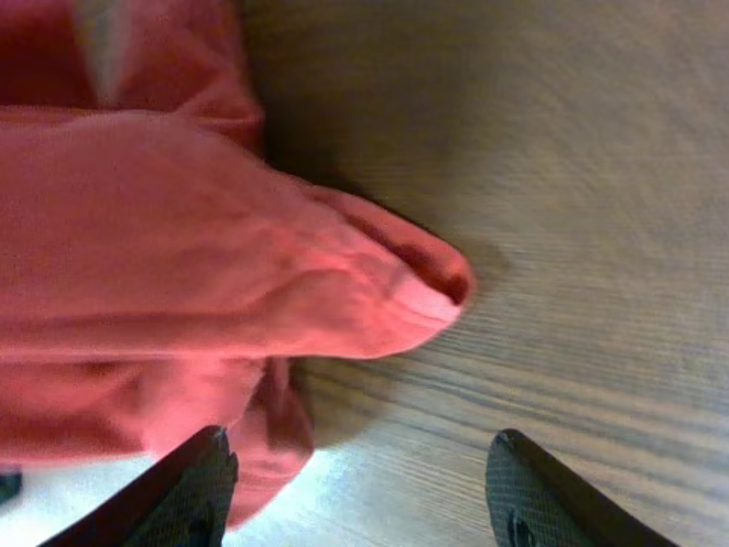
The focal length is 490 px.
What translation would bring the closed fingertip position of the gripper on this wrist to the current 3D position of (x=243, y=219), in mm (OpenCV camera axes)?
(-37, -52, 62)

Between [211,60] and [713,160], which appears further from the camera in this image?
[211,60]

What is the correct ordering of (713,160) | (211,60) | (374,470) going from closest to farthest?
(713,160)
(211,60)
(374,470)

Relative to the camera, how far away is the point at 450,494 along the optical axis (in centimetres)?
20.5

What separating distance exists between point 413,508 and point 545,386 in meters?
0.089

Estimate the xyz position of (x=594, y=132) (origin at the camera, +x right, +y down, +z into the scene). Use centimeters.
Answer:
(6.9, -4.2, 14.7)

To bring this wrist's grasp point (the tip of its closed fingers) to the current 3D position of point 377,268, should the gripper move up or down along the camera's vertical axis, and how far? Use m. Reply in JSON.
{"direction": "up", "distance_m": 0.036}

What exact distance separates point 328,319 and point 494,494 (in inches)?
3.44

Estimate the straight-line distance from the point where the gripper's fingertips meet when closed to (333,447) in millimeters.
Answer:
152

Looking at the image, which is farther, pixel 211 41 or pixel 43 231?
pixel 211 41

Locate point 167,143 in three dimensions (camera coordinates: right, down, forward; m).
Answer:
(-0.061, -0.041, 0.152)

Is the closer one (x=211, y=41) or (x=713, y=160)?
(x=713, y=160)

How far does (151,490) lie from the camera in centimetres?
6.6

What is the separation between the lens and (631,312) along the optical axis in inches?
6.00

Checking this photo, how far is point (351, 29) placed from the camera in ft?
0.602

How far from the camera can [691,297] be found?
143mm

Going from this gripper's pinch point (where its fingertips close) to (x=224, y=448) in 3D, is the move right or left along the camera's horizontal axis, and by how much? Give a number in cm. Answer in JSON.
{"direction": "left", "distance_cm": 2.5}

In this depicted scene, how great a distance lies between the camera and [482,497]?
19.7 cm

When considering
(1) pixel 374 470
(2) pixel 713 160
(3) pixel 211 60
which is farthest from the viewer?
(1) pixel 374 470

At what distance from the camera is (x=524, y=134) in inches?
6.24

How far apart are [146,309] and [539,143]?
0.436ft

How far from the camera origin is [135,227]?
147mm

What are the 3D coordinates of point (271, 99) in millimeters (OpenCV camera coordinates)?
(-40, -75, 212)

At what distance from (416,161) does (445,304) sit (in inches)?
2.09

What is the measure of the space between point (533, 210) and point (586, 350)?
0.161ft

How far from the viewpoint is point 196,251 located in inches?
6.01

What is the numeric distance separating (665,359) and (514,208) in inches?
2.57
